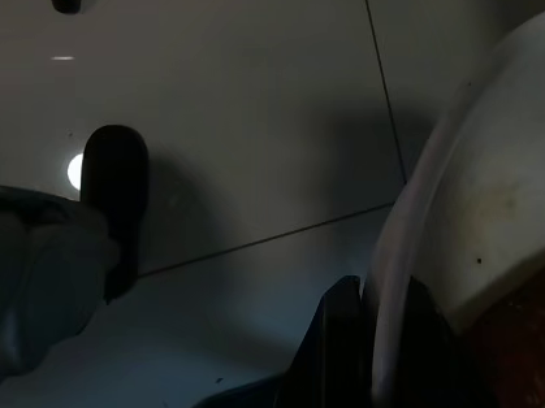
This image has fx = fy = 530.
Query: How far back from the lens is the spot at pixel (355, 18)? Tell me briefly.
Result: It's roughly 67.0 cm from the lens.
Query: Would you say the spot at pixel (232, 281) sits under 100 cm away from the camera?
Result: Yes.
Query: Say the depth of the spot at pixel (385, 94). Tell me briefly.
Result: The depth is 68.7 cm.
Query: Find the depth of the spot at pixel (373, 369). Tell me briefly.
Result: 7.3 cm.
